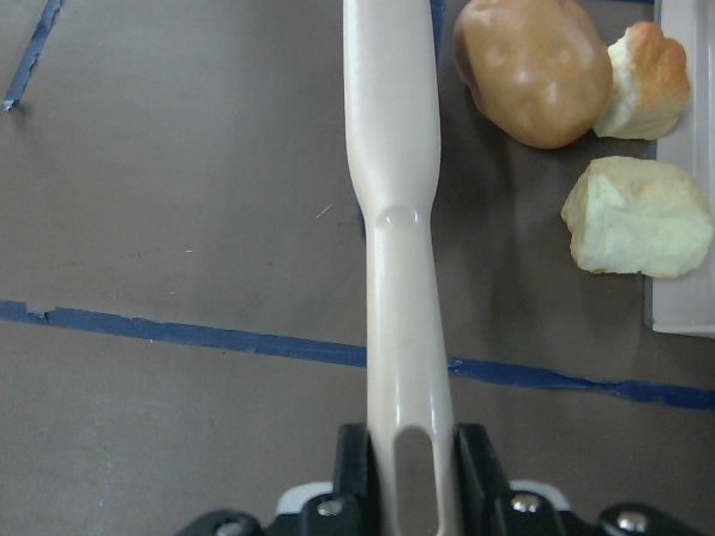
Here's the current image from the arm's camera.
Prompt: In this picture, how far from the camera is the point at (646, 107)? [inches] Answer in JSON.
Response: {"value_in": 10.7}

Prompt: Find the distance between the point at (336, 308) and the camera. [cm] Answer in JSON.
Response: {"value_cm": 27.8}

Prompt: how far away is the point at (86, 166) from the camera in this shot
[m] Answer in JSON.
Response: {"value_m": 0.315}

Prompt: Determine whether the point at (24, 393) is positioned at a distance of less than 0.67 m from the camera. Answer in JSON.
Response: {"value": true}

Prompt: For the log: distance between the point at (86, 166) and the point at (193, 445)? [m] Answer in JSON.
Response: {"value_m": 0.168}

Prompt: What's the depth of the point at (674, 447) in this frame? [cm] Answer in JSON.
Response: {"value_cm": 24.7}

